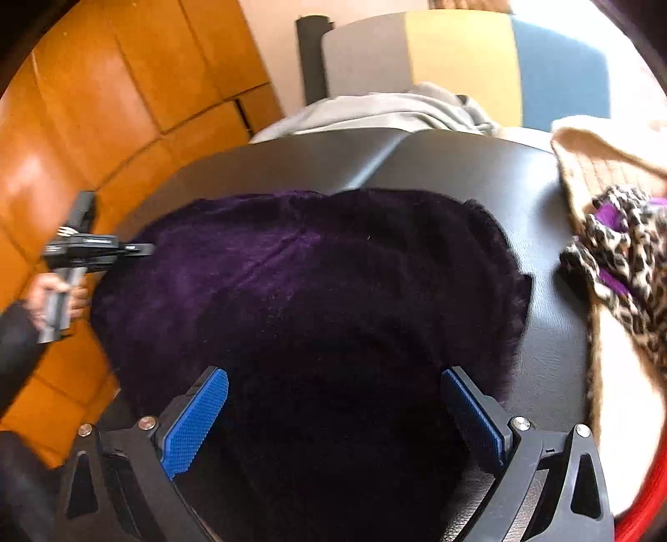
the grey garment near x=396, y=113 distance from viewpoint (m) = 0.586
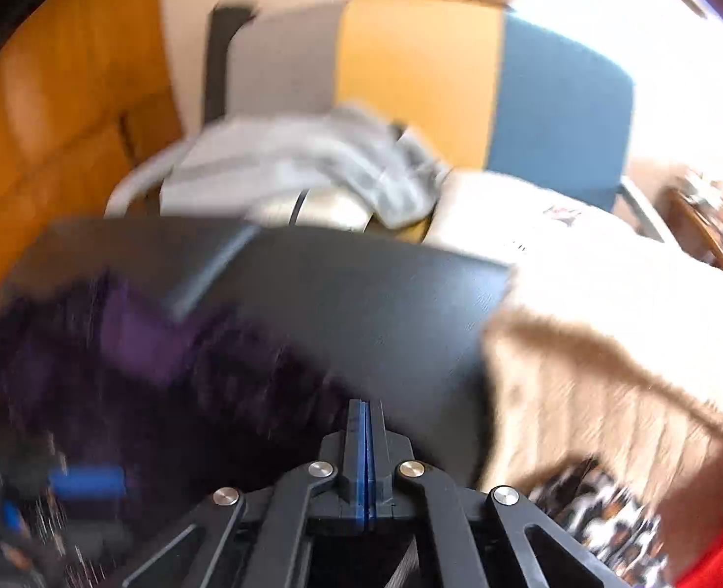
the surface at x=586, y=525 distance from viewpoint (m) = 0.076
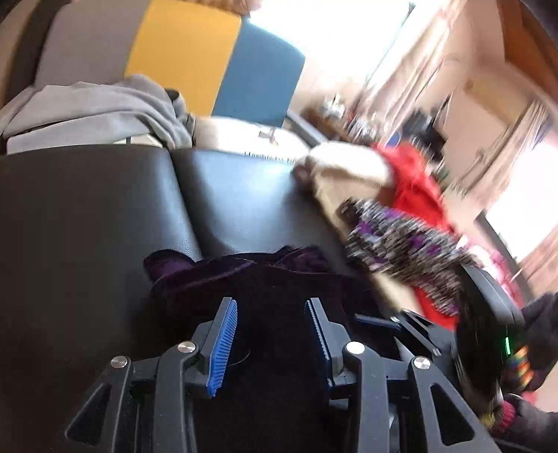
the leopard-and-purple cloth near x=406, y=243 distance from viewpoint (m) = 0.357
